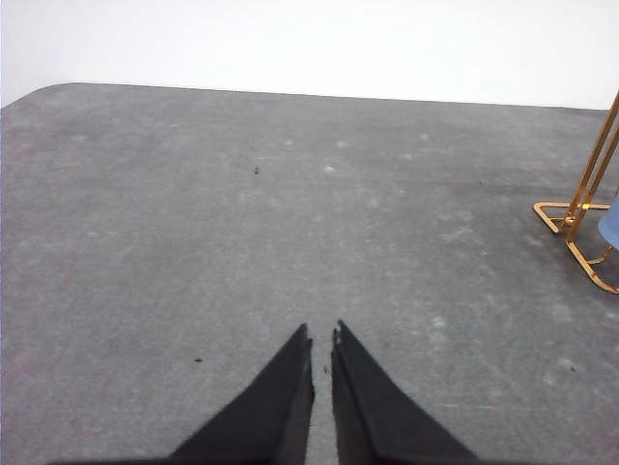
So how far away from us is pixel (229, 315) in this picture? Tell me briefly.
Roughly 28.4 cm from the viewpoint.
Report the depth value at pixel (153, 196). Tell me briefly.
I'd estimate 40.6 cm.
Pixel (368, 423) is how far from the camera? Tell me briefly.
Maybe 7.8 cm.
